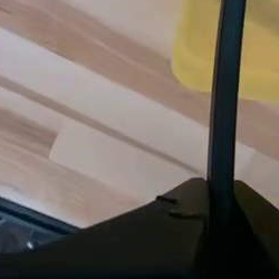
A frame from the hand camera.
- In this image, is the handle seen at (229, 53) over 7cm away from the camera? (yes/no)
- Yes.
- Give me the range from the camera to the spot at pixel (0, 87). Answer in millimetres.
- 302mm.
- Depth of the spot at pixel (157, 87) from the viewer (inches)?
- 11in.
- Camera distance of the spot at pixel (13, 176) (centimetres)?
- 33cm.
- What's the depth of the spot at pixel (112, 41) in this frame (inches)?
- 11in.
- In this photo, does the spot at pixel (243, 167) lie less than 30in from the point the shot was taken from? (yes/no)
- Yes.
